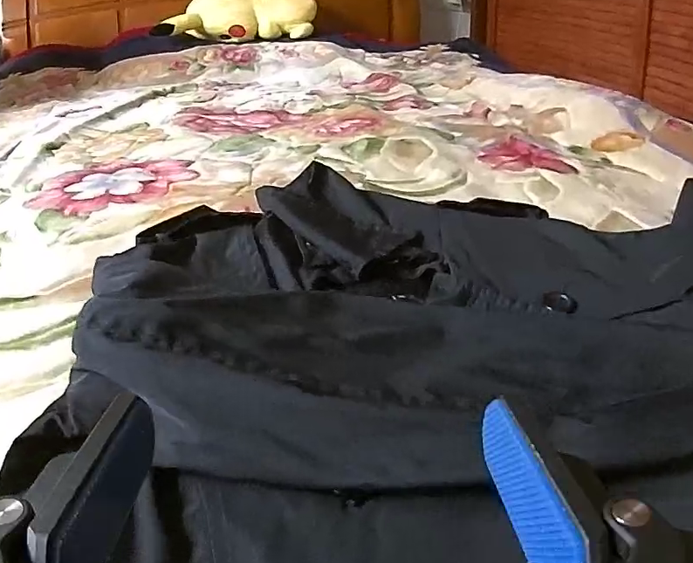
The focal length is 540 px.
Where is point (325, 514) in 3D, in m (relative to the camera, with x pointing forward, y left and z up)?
(0.209, 0.008, -0.096)

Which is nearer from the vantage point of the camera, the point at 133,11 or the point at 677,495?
the point at 677,495

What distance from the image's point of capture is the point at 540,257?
40.6 cm

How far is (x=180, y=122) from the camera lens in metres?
0.839

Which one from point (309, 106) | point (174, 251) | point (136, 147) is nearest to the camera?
point (174, 251)

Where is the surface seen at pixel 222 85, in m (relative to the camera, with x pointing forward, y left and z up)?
(1.158, 0.280, 0.447)

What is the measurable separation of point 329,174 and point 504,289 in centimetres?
21.3

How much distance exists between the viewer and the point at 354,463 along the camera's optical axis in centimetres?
23.0

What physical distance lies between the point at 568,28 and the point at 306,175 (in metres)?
1.085

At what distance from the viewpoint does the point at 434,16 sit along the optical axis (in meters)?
1.911

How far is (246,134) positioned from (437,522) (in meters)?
0.672

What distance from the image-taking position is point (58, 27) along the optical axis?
1427mm

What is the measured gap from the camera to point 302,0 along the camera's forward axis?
4.838 feet

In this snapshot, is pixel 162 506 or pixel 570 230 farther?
pixel 570 230

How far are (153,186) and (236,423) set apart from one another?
41.3cm

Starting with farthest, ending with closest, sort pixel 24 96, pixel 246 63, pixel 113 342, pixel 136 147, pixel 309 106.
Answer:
pixel 246 63 > pixel 24 96 > pixel 309 106 > pixel 136 147 > pixel 113 342

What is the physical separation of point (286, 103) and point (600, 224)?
0.675 m

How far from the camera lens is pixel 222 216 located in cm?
43.2

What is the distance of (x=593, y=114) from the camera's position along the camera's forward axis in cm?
78.4

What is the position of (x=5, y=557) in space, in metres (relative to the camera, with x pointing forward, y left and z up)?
(0.059, 0.049, -0.040)

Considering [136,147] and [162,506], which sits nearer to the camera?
[162,506]

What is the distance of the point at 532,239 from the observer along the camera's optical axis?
1.393 feet

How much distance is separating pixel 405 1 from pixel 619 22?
93.5 centimetres
